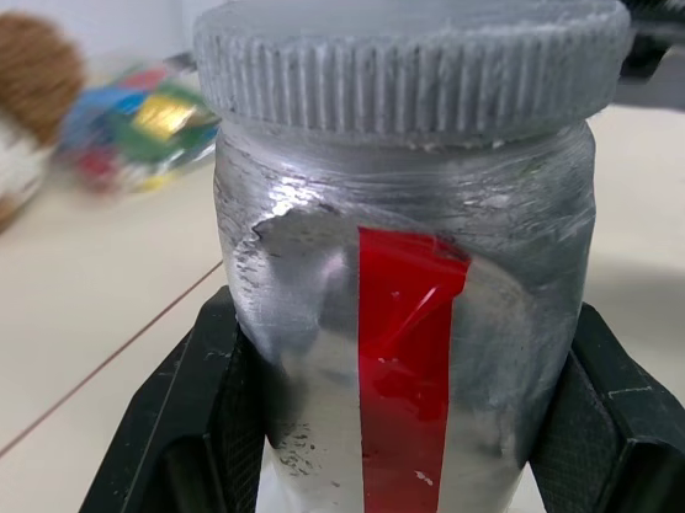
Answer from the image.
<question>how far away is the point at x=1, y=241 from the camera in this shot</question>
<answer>Around 34.0 cm</answer>
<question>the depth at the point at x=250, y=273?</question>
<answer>Around 6.3 cm</answer>
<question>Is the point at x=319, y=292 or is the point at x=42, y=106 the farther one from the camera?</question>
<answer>The point at x=42, y=106</answer>
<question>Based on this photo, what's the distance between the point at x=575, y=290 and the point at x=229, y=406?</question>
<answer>Around 4.8 cm</answer>
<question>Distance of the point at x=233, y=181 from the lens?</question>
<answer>Around 6.2 cm</answer>
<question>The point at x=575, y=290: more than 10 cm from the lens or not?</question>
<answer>No</answer>
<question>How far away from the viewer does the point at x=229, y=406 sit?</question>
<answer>Around 6.4 cm</answer>
